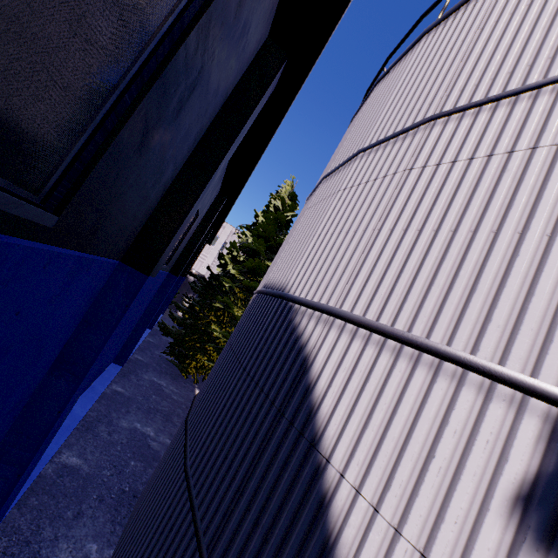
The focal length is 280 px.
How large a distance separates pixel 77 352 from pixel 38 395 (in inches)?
31.2

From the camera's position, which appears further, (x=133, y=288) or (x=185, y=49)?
(x=133, y=288)

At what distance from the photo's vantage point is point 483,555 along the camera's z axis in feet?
5.74

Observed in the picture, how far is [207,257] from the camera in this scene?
135 feet

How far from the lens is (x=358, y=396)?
2.74m

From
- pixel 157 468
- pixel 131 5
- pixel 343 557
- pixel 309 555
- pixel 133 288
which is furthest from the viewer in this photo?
pixel 157 468

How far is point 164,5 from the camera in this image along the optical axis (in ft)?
7.12

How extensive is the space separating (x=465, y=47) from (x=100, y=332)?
719 centimetres

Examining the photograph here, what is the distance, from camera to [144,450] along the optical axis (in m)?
8.77

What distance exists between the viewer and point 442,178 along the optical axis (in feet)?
10.9

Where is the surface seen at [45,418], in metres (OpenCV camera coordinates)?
(-3.58, 2.14, 4.29)

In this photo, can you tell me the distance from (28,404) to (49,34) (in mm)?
4952

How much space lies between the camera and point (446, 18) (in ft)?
17.3

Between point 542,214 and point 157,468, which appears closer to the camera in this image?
point 542,214

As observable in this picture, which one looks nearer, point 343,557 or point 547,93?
point 343,557

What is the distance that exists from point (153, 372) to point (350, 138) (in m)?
14.6

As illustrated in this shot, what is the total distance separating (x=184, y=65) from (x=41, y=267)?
7.60ft

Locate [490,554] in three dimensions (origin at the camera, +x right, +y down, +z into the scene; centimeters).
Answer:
(132, 171, 174)

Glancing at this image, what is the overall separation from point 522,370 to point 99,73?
12.0 feet

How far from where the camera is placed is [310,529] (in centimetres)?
245

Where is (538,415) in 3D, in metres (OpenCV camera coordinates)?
(1.75, 0.92, 1.88)

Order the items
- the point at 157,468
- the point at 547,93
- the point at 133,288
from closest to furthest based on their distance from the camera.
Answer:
1. the point at 547,93
2. the point at 133,288
3. the point at 157,468

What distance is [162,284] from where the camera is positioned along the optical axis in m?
14.0
